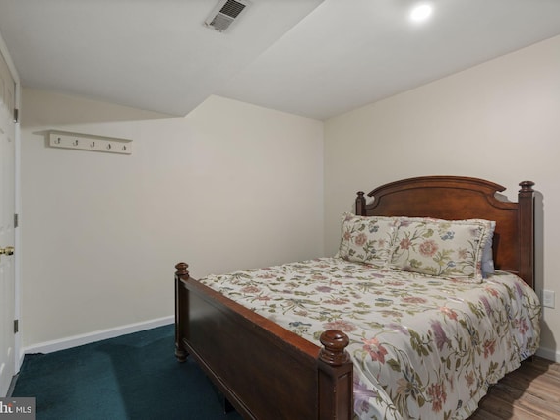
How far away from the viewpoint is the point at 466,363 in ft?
4.90

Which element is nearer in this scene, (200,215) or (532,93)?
(532,93)

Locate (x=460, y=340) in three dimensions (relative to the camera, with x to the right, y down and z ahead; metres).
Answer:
(0.89, 0.65, 1.47)

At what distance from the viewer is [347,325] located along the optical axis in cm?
132

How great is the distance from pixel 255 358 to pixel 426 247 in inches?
63.1

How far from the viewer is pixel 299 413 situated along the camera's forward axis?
1.12 meters

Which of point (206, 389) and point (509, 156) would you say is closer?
point (206, 389)

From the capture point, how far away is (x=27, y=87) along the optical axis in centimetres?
234

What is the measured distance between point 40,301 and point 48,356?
429mm

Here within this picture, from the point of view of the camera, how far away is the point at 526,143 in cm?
231

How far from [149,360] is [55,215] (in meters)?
1.38

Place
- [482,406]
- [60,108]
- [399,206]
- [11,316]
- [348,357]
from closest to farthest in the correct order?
1. [348,357]
2. [482,406]
3. [11,316]
4. [60,108]
5. [399,206]

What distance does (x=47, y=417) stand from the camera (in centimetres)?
165

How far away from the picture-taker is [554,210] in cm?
218

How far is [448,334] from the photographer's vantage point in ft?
4.66

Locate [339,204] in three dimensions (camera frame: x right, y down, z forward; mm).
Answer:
(769, -78, 3864)

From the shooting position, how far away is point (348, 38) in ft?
6.96

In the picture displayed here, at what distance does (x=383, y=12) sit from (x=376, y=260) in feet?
6.00

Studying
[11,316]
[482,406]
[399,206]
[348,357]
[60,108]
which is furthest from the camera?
[399,206]

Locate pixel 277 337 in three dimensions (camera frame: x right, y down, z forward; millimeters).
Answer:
(-11, 518, 1208)

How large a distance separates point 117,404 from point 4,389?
0.68 m

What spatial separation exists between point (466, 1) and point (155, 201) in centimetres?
280
